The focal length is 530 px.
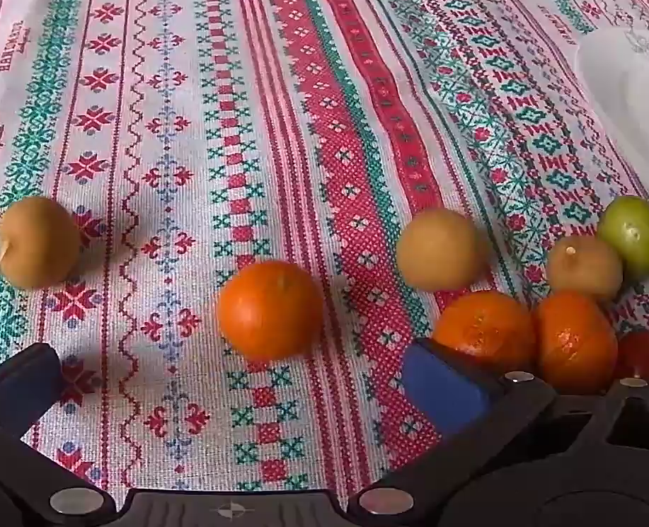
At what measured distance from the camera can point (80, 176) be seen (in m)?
0.18

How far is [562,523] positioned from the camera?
5.8 cm

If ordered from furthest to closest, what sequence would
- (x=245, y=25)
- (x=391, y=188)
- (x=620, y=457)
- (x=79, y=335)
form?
(x=245, y=25)
(x=391, y=188)
(x=79, y=335)
(x=620, y=457)

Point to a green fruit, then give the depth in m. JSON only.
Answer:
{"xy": [634, 227], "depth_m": 0.174}

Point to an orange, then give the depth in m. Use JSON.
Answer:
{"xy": [270, 309], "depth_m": 0.143}

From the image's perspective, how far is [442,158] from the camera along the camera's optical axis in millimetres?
208

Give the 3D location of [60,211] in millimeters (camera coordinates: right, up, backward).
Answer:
(-83, 16, -152)

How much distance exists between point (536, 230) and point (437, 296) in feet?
0.18

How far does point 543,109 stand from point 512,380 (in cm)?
17.1

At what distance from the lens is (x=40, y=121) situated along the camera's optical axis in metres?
0.20

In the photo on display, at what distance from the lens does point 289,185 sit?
7.52 inches

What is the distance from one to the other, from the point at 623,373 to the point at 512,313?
0.05 m

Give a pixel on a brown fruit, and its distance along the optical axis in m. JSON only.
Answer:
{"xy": [38, 242], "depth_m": 0.145}

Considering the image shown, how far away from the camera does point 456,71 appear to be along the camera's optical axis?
0.24m

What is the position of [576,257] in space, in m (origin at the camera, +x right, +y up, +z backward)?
(0.087, 0.001, -0.168)

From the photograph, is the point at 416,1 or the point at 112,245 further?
the point at 416,1

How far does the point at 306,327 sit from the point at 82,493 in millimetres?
93

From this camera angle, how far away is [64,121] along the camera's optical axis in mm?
198

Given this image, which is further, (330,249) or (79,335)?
(330,249)

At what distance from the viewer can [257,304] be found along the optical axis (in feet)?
0.47

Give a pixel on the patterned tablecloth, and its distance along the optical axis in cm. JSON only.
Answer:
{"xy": [203, 71], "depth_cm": 22.5}
